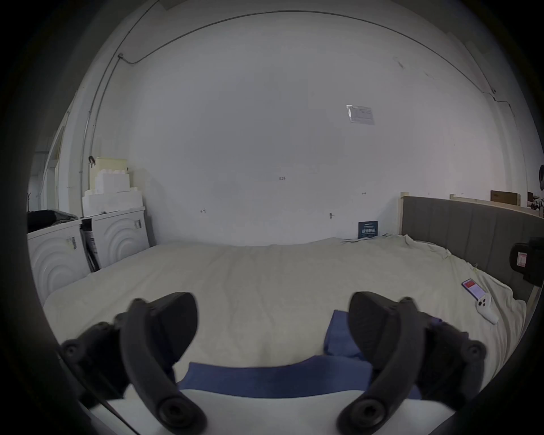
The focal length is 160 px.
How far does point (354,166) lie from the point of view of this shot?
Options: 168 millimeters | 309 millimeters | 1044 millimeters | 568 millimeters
1044 millimeters
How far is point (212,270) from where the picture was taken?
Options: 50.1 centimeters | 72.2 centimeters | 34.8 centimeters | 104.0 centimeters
72.2 centimeters
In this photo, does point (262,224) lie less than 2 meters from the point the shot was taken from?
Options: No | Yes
Yes
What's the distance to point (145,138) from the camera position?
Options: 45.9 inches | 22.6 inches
45.9 inches
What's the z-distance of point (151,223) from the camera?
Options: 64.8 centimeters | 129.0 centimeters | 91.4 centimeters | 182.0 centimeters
129.0 centimeters
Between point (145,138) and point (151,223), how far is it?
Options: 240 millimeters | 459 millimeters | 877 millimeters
877 millimeters
